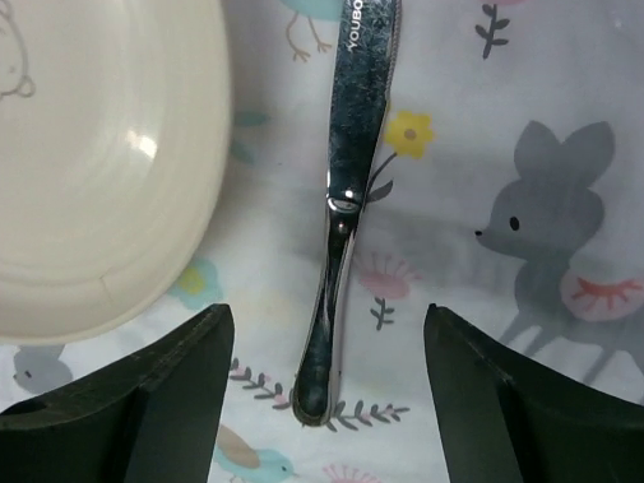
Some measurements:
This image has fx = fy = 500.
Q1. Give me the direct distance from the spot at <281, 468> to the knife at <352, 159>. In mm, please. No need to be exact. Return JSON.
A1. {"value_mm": 146}

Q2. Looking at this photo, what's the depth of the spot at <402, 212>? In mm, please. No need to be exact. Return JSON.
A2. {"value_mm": 159}

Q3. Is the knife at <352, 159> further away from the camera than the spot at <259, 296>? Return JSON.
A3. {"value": false}

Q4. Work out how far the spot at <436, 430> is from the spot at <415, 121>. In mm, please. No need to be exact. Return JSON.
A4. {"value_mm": 120}

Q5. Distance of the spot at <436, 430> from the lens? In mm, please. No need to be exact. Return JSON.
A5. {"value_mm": 194}

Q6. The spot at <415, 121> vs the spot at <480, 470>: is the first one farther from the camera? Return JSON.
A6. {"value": true}

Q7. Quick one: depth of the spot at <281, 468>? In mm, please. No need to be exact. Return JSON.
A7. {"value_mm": 222}

